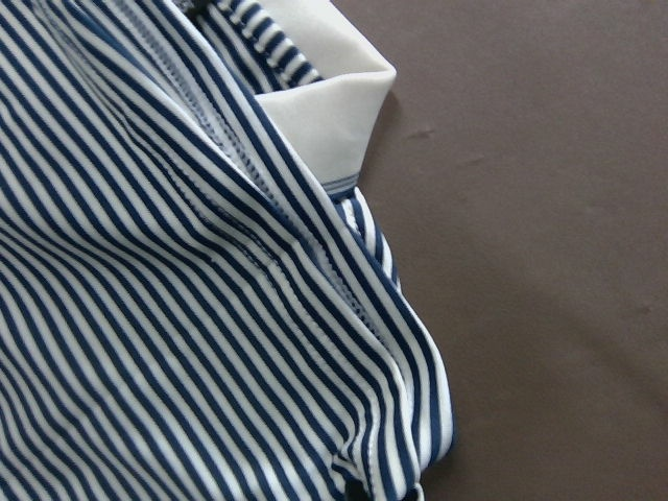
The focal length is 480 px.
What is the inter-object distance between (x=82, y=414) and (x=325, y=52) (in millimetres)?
152

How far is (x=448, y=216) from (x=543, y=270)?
0.036 metres

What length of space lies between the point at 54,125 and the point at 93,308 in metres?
0.068

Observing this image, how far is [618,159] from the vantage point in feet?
0.524

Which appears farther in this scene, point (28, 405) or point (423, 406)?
point (28, 405)

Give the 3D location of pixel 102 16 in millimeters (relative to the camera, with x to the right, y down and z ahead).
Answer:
(-82, -82, 170)

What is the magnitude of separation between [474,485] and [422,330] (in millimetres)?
55

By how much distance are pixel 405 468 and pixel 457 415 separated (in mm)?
27

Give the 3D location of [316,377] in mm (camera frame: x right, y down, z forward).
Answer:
(-6, 44, 164)

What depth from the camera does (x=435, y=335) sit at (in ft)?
0.539

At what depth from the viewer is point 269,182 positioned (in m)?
0.160

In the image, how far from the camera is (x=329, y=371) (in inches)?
6.41

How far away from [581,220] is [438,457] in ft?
0.298

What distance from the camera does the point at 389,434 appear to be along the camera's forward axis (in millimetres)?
151

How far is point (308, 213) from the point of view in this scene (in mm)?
159

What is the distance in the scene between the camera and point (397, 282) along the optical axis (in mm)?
163

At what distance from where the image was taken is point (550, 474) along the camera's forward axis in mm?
157

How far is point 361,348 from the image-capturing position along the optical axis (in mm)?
160

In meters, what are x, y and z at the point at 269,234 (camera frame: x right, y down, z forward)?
(-0.022, -0.005, 0.163)
